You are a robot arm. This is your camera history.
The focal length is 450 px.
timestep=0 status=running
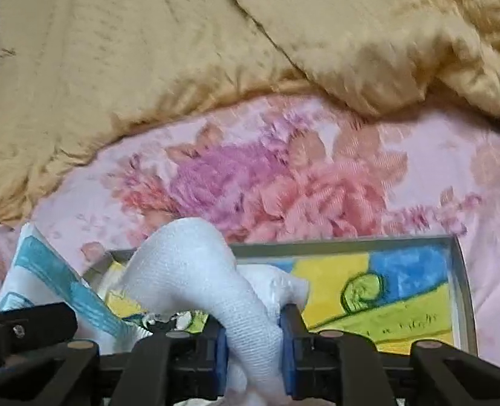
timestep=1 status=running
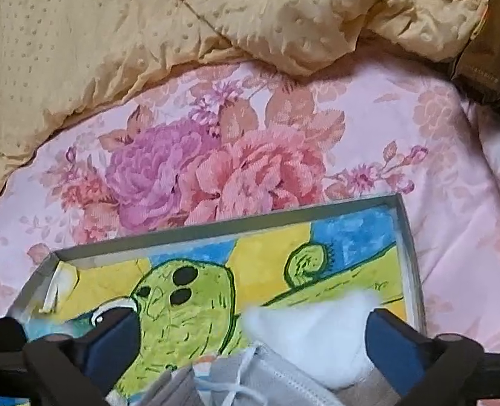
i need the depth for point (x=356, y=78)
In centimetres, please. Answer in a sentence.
Point (x=356, y=78) has a depth from the camera of 43.4 centimeters.

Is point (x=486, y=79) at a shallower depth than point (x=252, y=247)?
Yes

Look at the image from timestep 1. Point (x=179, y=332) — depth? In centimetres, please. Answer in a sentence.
The range from the camera to point (x=179, y=332) is 33.2 centimeters.

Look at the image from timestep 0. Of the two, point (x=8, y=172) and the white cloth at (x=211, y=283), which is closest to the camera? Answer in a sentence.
Looking at point (x=8, y=172) and the white cloth at (x=211, y=283), what sits nearer the lens is the white cloth at (x=211, y=283).

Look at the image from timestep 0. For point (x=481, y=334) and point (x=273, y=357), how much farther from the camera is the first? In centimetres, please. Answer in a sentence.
The front-to-back separation from point (x=273, y=357) back to point (x=481, y=334) is 16.3 centimeters.

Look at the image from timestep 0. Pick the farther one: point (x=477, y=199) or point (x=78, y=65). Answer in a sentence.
From the camera's viewpoint, the farther of point (x=477, y=199) and point (x=78, y=65) is point (x=78, y=65).

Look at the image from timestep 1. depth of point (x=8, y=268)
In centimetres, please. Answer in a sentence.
Relative to the camera, point (x=8, y=268) sits at a depth of 45.8 centimeters.

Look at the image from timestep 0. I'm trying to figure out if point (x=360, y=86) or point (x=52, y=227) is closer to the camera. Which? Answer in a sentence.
Of point (x=360, y=86) and point (x=52, y=227), the one in front from the camera's view is point (x=360, y=86).

